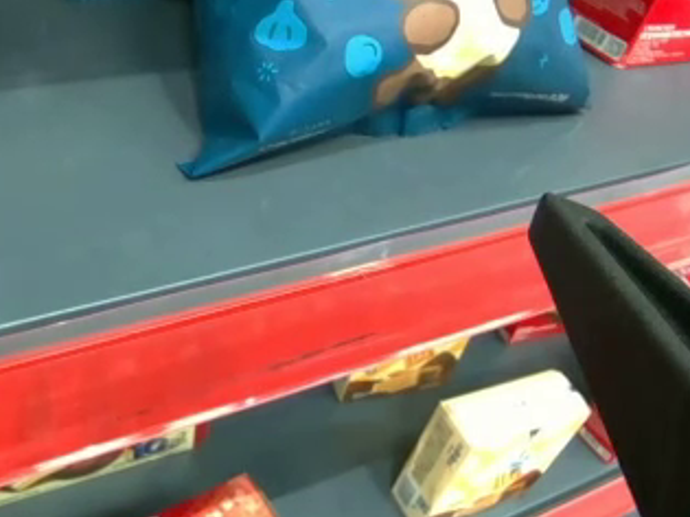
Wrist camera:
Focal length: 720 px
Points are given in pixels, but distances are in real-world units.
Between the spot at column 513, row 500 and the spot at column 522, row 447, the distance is 9.9 cm.
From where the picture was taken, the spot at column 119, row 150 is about 27.5 cm away.
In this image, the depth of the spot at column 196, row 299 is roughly 22.4 cm.
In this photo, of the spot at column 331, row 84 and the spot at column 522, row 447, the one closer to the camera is the spot at column 331, row 84.
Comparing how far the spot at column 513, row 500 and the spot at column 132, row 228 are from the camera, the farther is the spot at column 513, row 500.
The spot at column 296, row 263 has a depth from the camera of 24.3 cm.
